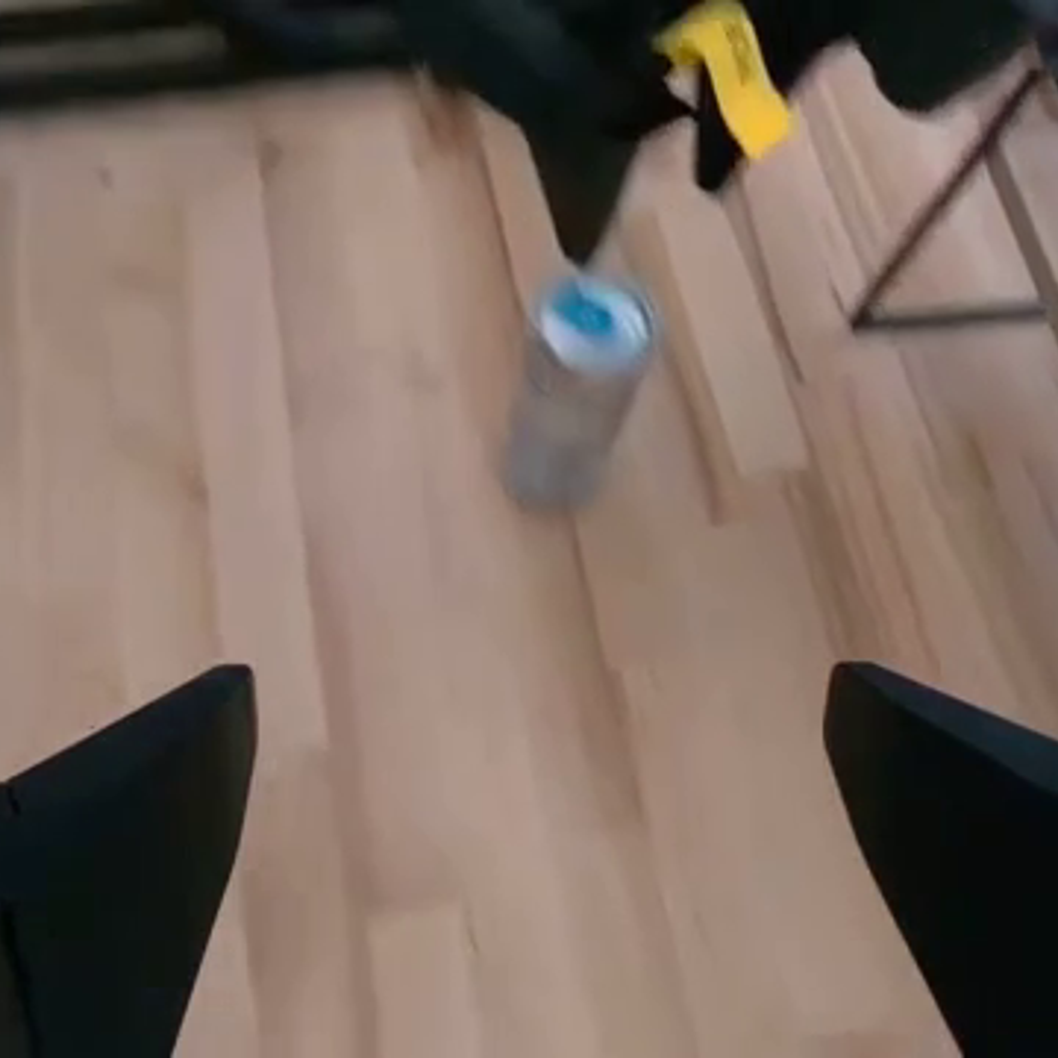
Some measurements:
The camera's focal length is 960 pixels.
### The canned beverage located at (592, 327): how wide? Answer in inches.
1.7 in

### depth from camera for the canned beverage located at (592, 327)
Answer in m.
0.379 m

